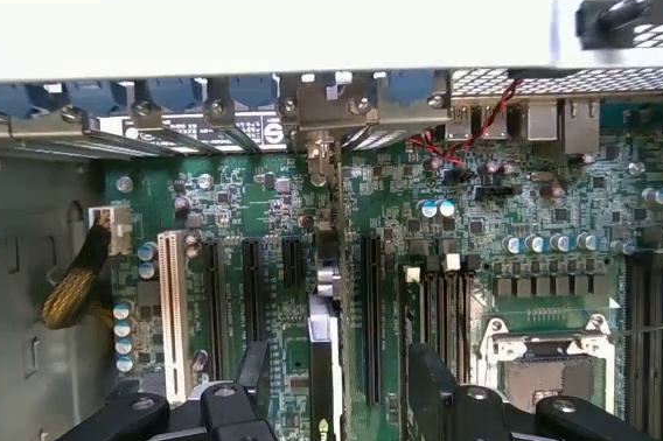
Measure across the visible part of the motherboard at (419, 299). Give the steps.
Real span ≈ 27.4 cm
Endpoints: (115, 336), (630, 275)
Span in pixels = √((630 − 115)² + (336 − 275)²) = 519 px
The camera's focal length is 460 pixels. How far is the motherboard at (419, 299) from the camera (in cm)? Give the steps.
Depth = focal length × real span / span in pixels = 460 × 27.4 / 519 = 24.3 cm
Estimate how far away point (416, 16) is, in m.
0.086
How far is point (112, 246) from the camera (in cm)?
21.5
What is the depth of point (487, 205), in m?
0.241
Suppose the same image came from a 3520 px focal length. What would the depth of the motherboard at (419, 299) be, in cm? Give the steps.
Depth = focal length × real span / span in pixels = 3520 × 27.4 / 519 = 185.8 cm
